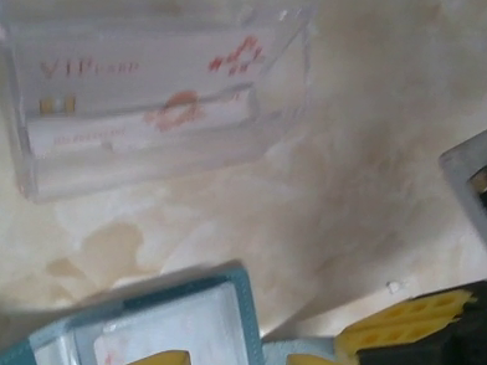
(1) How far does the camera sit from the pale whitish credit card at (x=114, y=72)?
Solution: about 6.2 inches
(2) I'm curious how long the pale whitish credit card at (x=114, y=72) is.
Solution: about 3.5 inches
